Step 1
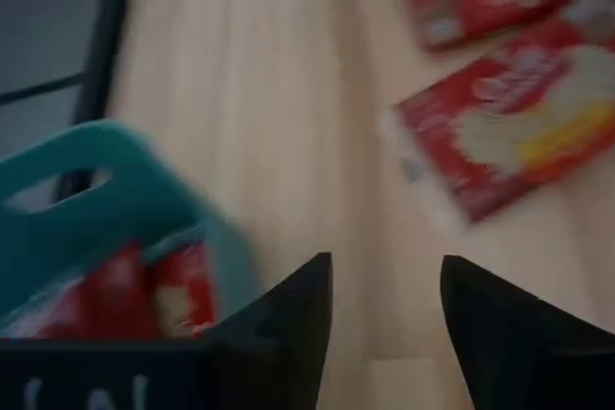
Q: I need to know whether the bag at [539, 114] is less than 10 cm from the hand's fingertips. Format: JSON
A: {"value": false}
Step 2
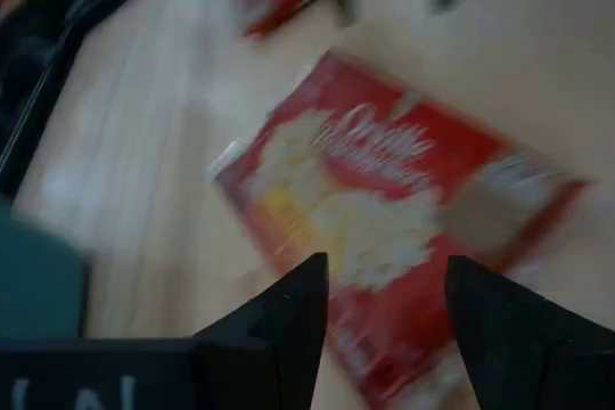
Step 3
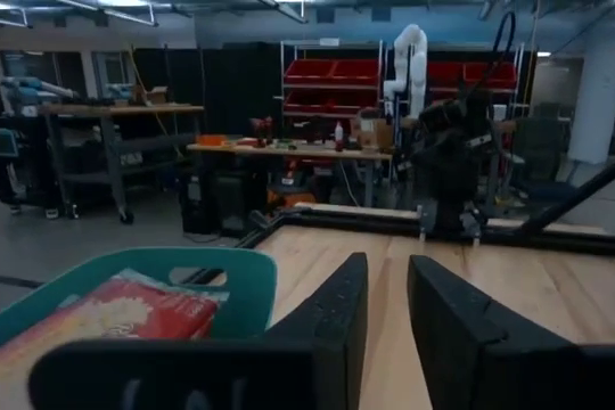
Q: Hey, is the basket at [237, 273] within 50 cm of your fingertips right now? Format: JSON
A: {"value": true}
